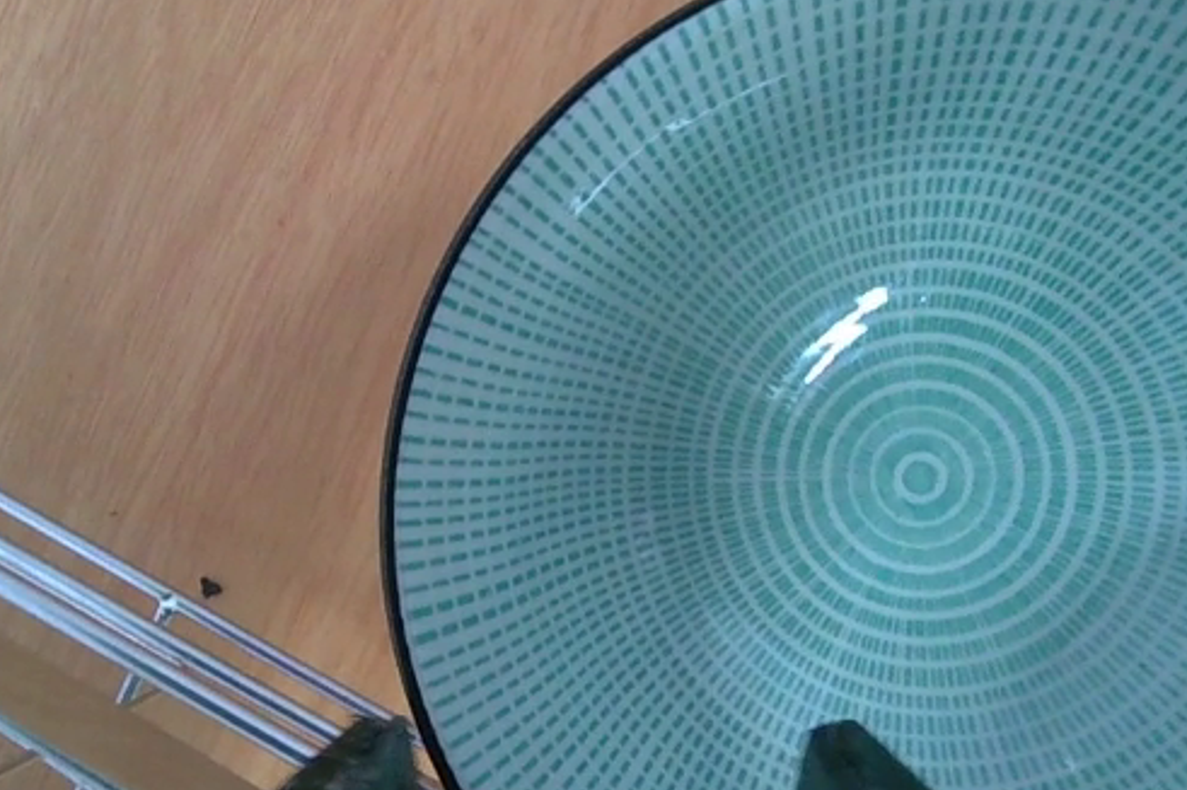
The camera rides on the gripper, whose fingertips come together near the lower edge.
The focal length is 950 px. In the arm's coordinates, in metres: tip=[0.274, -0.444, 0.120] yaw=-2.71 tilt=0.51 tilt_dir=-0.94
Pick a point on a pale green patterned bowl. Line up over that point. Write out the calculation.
Pale green patterned bowl: at (919, 469)
Going straight down, the gripper lands at: (614, 749)
Gap right in the image: about 0.039 m
Gap up in the image: about 0.032 m
Image right, in the arm's axes = (cos(yaw), sin(yaw)) = (cos(-2.71), sin(-2.71)) = (-0.908, -0.418)
Image up, in the arm's axes = (-sin(yaw), cos(yaw)) = (0.418, -0.908)
Move = gap right * image right + gap up * image up = 0.039 * (-0.908, -0.418) + 0.032 * (0.418, -0.908) = (-0.022, -0.045) m
Target = tip + move = (0.274, -0.444) + (-0.022, -0.045) = (0.252, -0.489) m
Length of the move = sqrt((-0.022)^2 + (-0.045)^2) = 0.050 m
Already lined up (within 0.02 m)? 0.050 >= 0.02, so no
